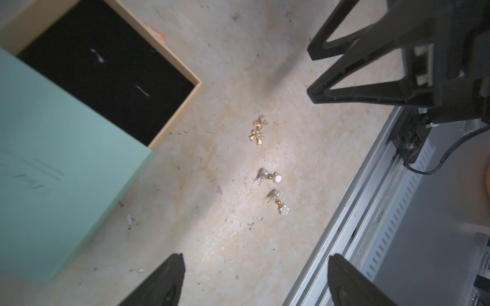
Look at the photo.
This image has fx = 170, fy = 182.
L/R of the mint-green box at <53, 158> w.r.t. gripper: left
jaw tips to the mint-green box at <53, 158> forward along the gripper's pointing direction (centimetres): 2.2
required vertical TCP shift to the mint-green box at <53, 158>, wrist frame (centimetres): up by 4.7
